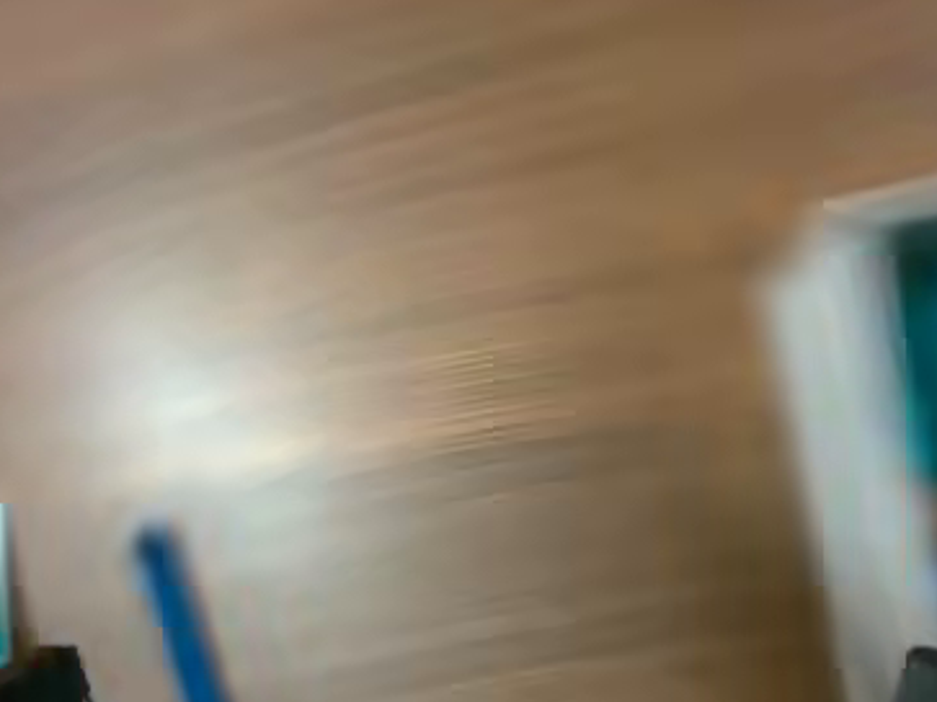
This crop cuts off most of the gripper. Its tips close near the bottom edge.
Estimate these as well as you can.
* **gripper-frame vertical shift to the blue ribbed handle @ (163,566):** down 0.14m
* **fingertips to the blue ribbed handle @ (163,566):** 0.27m
